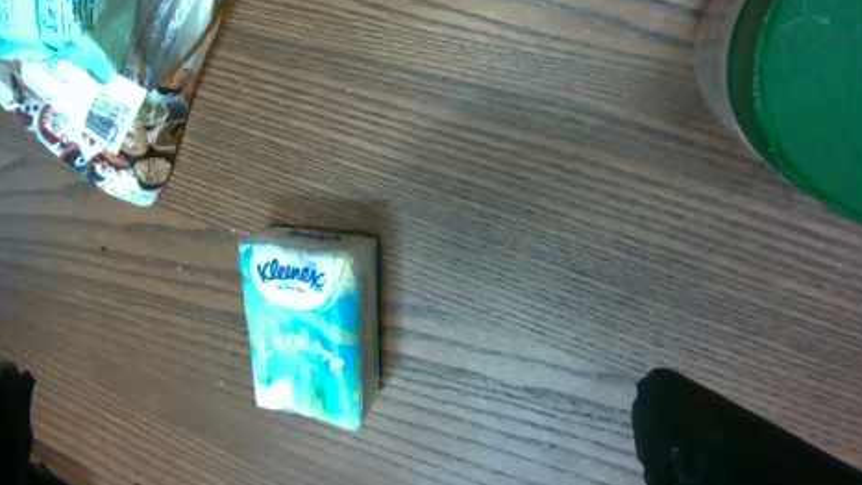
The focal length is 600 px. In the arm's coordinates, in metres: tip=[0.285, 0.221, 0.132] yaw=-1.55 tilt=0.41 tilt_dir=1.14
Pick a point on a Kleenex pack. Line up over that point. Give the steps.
Kleenex pack: pixel (307, 330)
Going straight down, the gripper lands at: (490, 184)
Offset right in the picture ≈ -0.062 m
Offset up in the picture ≈ -0.060 m
Picture right, in the arm's axes = (cos(yaw), sin(yaw)) = (cos(-1.55), sin(-1.55)) = (0.021, -1.000)
Picture up, in the arm's axes = (-sin(yaw), cos(yaw)) = (1.000, 0.021)
Move = offset right · picture right + offset up · picture up = -0.062 · (0.021, -1.000) + (-0.060) · (1.000, 0.021) = (-0.061, 0.061) m
Target = tip + move = (0.285, 0.221) + (-0.061, 0.061) = (0.224, 0.282) m
Distance to move = √((-0.061)² + 0.061²) = 0.086 m
Lined up to begin with (within 0.02 m)? 0.086 ≥ 0.02, so no
